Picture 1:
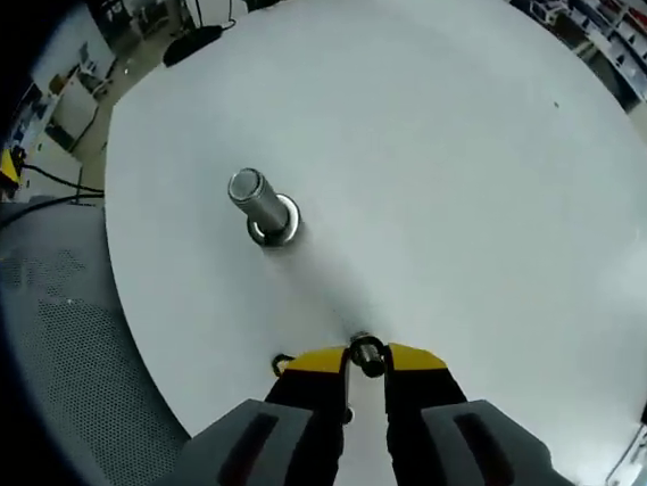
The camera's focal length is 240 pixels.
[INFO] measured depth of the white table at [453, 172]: 168 millimeters
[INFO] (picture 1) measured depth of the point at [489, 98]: 187 millimeters
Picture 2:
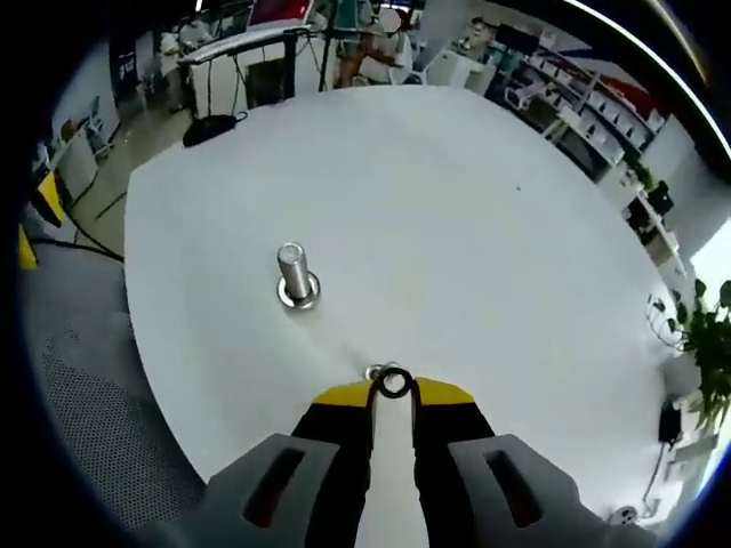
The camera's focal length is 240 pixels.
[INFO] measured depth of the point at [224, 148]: 297 millimeters
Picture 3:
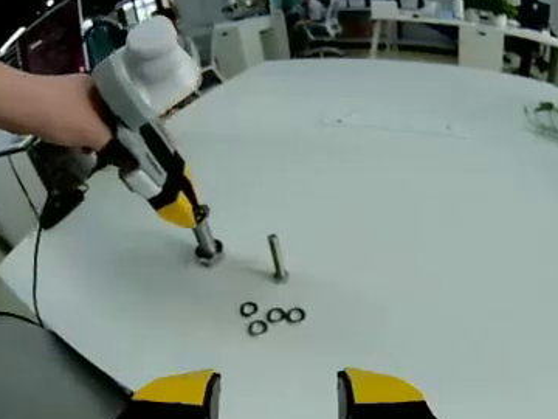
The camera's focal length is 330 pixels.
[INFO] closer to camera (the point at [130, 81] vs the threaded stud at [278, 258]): The point at [130, 81]
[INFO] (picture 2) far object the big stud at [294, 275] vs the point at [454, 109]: The point at [454, 109]
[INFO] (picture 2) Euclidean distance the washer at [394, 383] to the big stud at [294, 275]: 114 millimeters
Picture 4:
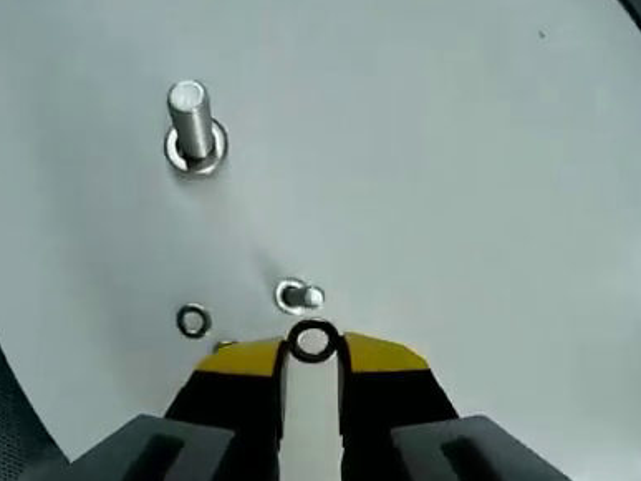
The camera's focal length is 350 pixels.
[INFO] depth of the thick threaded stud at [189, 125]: 144 millimeters
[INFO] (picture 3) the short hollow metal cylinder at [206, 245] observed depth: 371 millimeters
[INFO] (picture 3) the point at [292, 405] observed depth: 236 millimeters
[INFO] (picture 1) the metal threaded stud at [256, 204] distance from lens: 113 millimeters
